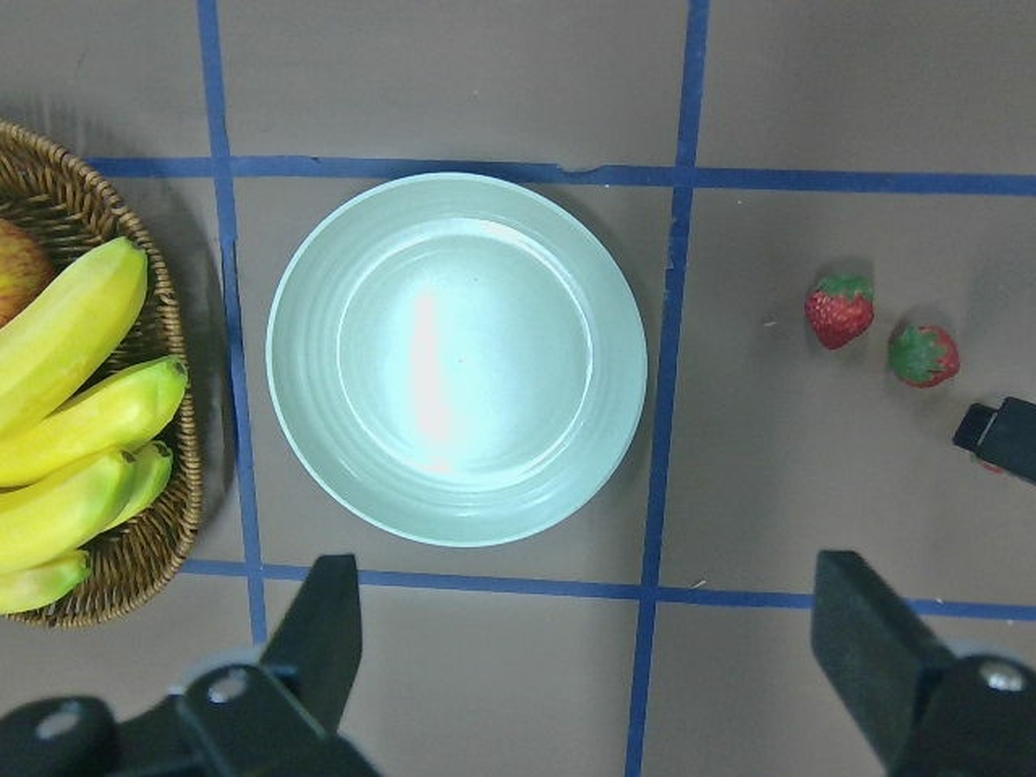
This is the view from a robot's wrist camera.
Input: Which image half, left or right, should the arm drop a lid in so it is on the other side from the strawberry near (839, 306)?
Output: left
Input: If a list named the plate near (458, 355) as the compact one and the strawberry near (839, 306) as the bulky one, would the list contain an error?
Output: yes
